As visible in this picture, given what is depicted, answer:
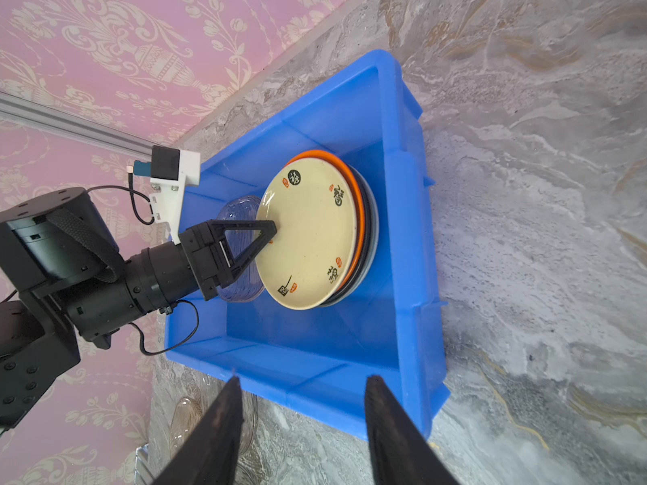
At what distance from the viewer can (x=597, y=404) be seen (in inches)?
7.40

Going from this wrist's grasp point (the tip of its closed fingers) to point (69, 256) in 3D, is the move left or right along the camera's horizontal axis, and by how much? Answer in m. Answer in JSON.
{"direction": "left", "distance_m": 0.198}

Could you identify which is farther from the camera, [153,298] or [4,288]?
[4,288]

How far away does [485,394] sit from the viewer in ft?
0.74

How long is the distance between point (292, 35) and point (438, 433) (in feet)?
1.64

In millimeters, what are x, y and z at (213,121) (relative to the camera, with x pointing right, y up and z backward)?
(-229, 234, -542)

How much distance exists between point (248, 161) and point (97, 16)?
12.46 inches

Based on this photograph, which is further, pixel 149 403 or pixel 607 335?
pixel 149 403

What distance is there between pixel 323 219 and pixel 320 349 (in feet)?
0.46

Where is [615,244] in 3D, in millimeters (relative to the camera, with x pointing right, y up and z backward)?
(183, -1, -189)

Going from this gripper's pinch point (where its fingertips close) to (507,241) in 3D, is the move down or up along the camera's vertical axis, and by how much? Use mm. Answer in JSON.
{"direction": "up", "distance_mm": 50}

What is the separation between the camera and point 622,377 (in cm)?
18.3

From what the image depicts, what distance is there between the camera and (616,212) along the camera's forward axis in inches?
7.48

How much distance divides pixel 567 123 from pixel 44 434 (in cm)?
94.1

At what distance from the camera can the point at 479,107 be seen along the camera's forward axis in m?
0.24

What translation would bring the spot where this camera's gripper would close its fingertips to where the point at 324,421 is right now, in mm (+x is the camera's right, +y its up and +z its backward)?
(8, -69, -100)

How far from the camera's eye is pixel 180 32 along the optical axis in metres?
0.39

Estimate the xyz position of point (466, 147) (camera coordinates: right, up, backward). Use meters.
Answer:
(0.123, 0.077, -0.247)

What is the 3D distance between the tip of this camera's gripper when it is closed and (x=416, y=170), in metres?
0.14

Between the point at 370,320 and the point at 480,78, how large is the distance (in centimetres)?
22.6

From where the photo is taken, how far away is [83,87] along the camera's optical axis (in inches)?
19.33

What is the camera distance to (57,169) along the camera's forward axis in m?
0.57

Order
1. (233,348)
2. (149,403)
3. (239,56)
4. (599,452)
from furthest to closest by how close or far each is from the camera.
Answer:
(149,403) → (239,56) → (233,348) → (599,452)

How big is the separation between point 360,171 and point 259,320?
239mm

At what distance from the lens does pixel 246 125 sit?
0.47 metres

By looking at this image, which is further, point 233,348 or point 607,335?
point 233,348

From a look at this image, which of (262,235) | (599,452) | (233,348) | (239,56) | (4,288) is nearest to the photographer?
(599,452)
